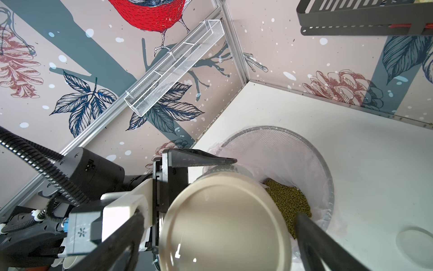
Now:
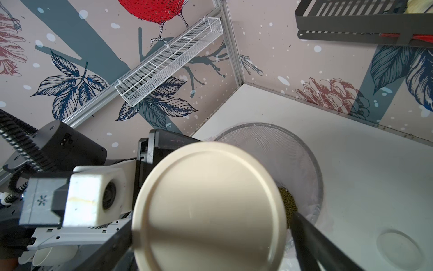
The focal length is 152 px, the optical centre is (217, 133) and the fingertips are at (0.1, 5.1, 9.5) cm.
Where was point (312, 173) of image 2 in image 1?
[322, 176]
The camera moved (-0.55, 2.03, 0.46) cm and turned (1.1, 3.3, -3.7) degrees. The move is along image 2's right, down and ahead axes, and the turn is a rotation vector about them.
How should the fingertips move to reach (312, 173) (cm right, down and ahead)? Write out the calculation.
Same point in image 1: (322, 176)
Lens distortion: small
Corrected for the turn = (322, 176) rotated by (-1.1, -3.3, 3.7) degrees = (307, 184)
Shift in y = 184 - 173 = 11 px
Pixels from centre = 184 - 133 = 51 px
Depth = (focal length * move down - pixels from centre * move ahead) / shift = (152 * 2.03 - 51 * 0.46) / 11 = (308.56 - 23.46) / 11 = 285.1 / 11 = 25.9 cm
Right of the camera ≈ 16.2 cm
Down from the camera ≈ 6.3 cm
Offset = (right, down, depth) - fingertips = (16.2, 6.3, 25.9) - (0.1, 5.1, 9.5) = (16.1, 1.2, 16.4) cm
If I closed now, would that point be between the fingertips? no
